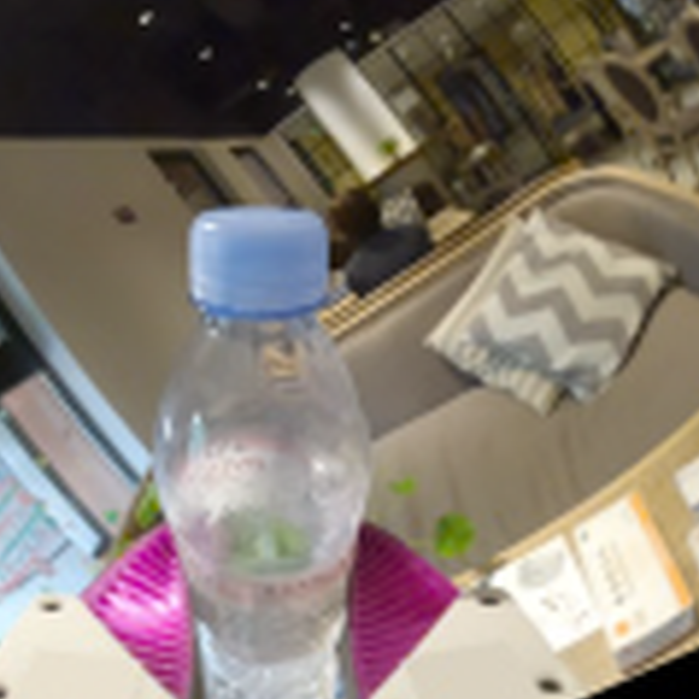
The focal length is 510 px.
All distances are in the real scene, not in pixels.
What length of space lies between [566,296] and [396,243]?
97.3 cm

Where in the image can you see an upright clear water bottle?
(261,490)

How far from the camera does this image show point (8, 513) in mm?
1217

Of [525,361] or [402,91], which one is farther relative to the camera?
[402,91]

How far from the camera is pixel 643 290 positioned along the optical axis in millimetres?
1054

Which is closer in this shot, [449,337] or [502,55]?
[449,337]

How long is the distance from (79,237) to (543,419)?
2088mm

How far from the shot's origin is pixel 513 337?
117.7 centimetres

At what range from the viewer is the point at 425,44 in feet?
17.557

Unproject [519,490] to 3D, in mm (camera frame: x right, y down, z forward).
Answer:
(354, 286, 979)

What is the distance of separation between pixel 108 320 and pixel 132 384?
1.048 feet

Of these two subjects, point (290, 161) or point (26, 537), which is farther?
point (290, 161)

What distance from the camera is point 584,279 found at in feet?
3.648

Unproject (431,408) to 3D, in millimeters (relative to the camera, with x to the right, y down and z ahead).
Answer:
(236, 166, 1442)

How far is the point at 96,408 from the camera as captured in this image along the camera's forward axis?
1.746 meters

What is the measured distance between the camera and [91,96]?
2.784m

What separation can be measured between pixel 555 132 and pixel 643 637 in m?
6.296

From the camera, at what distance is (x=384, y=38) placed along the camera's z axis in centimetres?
519.2
